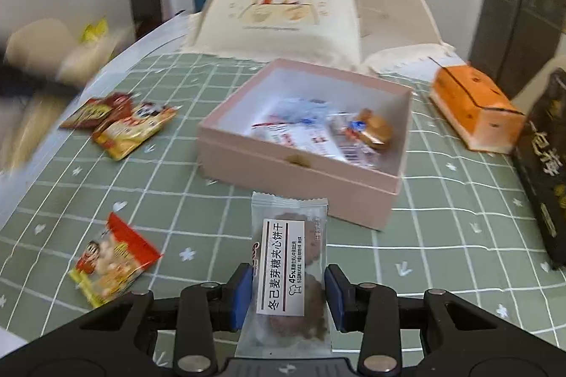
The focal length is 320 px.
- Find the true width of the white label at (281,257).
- 1.9 cm
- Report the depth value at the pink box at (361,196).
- 27.6 cm
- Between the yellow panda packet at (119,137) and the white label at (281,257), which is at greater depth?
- the yellow panda packet
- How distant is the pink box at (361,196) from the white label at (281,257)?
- 16.0 cm
